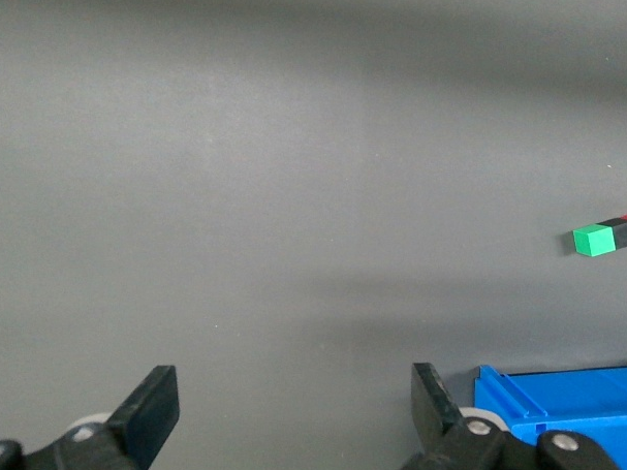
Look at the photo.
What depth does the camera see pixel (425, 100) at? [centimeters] 56.3 centimeters
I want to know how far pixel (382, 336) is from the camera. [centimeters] 60.3 centimeters
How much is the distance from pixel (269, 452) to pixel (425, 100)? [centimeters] 58.0 centimeters
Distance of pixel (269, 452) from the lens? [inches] 24.4 inches
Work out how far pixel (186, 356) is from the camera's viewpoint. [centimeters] 59.8 centimeters
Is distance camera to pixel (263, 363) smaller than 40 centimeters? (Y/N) N
